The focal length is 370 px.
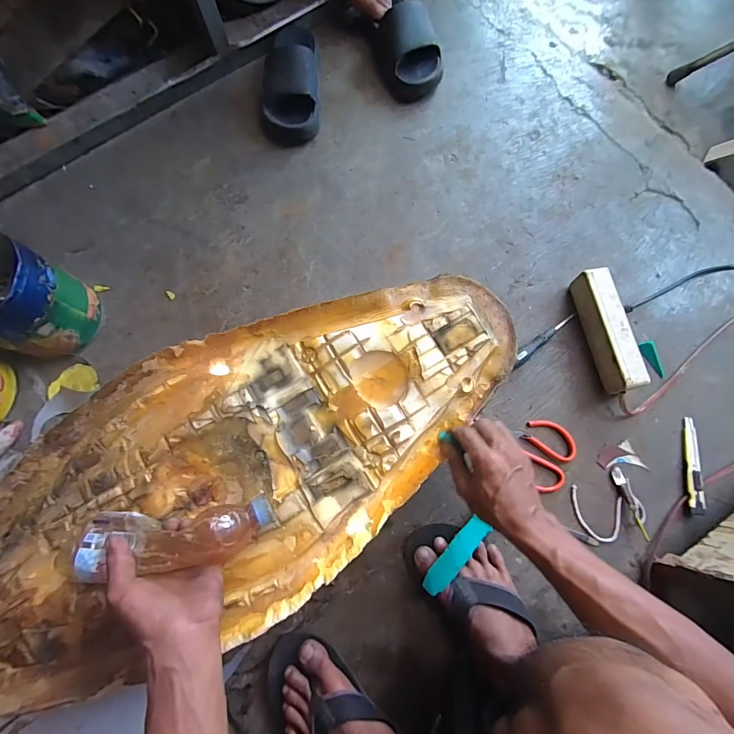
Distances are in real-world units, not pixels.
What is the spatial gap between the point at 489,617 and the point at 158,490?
445 mm

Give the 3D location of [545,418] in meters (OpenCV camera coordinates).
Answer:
(0.285, 0.083, 0.594)

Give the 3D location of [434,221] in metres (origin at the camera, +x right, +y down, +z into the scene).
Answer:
(0.123, -0.267, 0.682)

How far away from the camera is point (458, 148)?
71.9 centimetres

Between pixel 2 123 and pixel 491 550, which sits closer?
pixel 491 550

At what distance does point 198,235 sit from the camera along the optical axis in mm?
673

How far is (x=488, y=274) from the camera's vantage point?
0.658 meters

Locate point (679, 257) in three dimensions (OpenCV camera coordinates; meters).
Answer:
(0.551, -0.194, 0.656)

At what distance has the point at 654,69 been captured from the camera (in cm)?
90.8

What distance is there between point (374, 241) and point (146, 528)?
0.549 meters

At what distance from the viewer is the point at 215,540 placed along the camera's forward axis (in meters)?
0.379

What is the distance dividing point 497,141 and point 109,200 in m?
0.741

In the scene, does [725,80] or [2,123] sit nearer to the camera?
[2,123]

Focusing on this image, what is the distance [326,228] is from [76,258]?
44.7 centimetres

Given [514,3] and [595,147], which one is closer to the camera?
[595,147]

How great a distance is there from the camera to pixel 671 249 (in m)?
0.662

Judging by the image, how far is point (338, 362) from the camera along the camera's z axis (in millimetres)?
493

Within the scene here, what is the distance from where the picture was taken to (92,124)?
702 millimetres

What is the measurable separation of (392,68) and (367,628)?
97.7cm

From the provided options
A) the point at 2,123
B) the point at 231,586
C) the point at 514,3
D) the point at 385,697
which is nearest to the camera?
the point at 231,586

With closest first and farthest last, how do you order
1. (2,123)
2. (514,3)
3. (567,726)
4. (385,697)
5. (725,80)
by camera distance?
1. (567,726)
2. (385,697)
3. (2,123)
4. (514,3)
5. (725,80)

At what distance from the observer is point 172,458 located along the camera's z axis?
18.03 inches

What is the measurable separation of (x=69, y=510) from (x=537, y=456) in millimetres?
634
